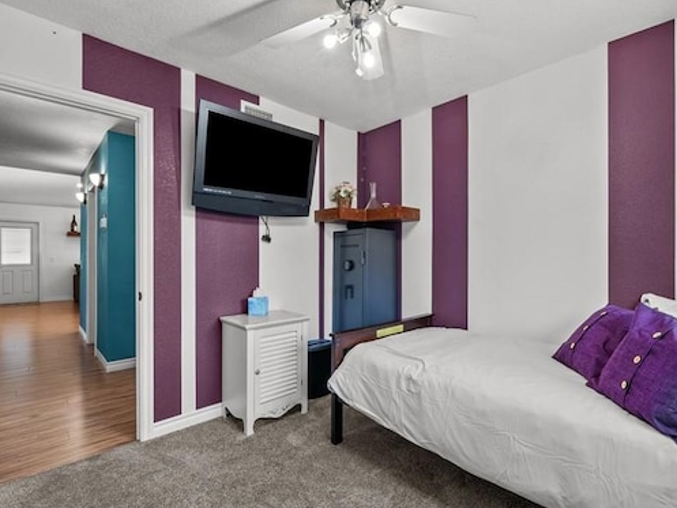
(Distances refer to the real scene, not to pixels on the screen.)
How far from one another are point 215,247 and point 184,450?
1.34 m

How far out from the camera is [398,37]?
83.9 inches

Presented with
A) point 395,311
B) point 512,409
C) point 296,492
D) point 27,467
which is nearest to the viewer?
point 512,409

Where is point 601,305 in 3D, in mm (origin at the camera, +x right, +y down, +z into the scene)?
(1602, 314, 2148)

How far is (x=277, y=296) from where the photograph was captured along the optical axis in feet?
10.4

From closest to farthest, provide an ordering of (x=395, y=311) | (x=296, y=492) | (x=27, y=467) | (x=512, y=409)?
1. (x=512, y=409)
2. (x=296, y=492)
3. (x=27, y=467)
4. (x=395, y=311)

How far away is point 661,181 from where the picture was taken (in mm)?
1945

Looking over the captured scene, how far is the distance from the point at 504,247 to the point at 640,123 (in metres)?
1.06

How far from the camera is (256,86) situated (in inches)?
112

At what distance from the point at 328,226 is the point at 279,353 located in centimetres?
136

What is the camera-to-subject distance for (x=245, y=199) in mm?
2767

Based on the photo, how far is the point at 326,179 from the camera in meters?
3.48

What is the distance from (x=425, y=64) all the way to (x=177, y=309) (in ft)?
7.75

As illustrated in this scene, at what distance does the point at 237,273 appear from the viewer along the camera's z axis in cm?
293

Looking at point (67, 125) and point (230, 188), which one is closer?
point (230, 188)

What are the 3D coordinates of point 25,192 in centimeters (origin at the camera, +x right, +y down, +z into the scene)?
(-621, -123, 782)

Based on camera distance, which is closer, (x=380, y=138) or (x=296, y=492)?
(x=296, y=492)

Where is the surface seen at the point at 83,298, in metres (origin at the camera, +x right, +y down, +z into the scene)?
(-3.76, 0.67, 5.78)

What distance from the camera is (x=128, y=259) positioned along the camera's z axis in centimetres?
415

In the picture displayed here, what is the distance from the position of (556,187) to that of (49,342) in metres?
6.26

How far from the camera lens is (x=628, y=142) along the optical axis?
2057 millimetres

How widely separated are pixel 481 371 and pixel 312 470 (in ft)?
3.53

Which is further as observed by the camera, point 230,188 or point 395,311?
point 395,311
